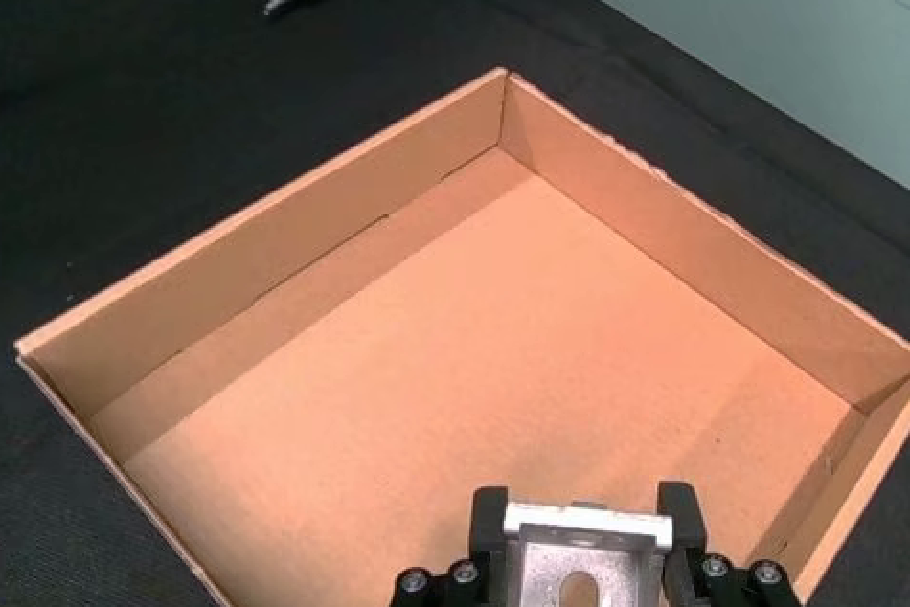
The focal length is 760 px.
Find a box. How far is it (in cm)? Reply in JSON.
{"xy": [485, 299], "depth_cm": 28.6}
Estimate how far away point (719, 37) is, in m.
0.713
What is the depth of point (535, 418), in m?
0.257
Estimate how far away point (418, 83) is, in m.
0.363
